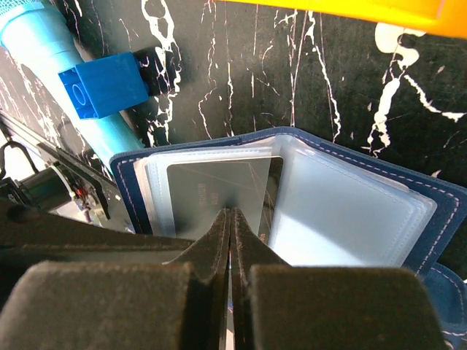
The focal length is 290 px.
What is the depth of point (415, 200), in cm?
10.8
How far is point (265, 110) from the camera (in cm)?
14.3
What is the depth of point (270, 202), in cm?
15.6
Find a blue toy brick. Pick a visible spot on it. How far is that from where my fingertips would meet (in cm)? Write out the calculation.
Where the fingertips would meet: pixel (231, 216), depth ≈ 14.9 cm
Blue toy brick: pixel (103, 87), depth ≈ 17.2 cm
Forward = object depth − fingertip depth = 17.2 − 14.9 = 2.3 cm
Right of the fingertips ≈ -7.7 cm
Down from the fingertips ≈ -7.5 cm
Distance = √(forward² + right² + down²) = √(2.3² + (-7.7)² + (-7.5)²) = 11.0 cm
